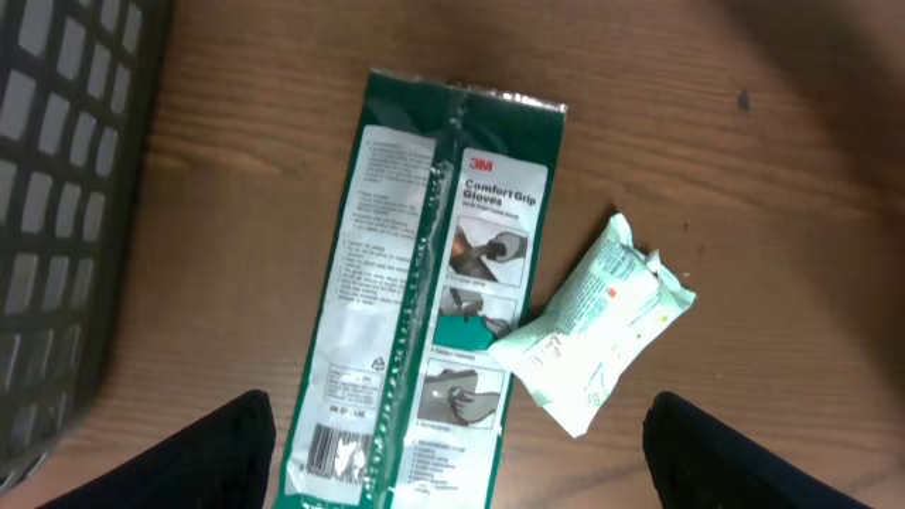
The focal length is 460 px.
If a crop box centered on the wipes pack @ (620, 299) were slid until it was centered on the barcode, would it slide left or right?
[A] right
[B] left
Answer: B
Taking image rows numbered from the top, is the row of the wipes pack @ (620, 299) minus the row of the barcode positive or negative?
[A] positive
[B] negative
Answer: B
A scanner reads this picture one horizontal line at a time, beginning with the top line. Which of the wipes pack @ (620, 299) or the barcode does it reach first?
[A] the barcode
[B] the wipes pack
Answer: B
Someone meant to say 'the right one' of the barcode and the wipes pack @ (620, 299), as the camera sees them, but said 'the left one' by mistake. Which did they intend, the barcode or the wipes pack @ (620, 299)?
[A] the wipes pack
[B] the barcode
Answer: A
